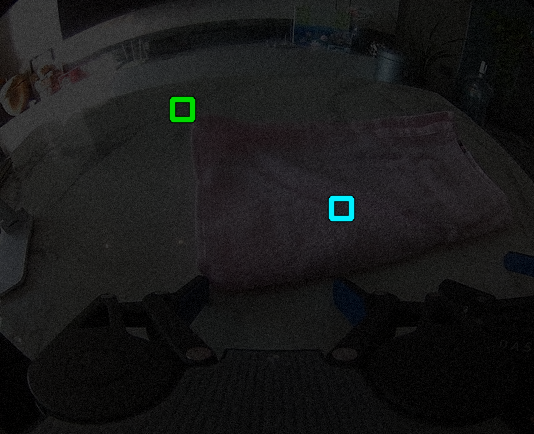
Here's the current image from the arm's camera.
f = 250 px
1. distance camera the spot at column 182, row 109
35.9 cm
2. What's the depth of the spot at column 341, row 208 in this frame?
18.3 cm
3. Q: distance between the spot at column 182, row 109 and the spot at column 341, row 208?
31.6 cm
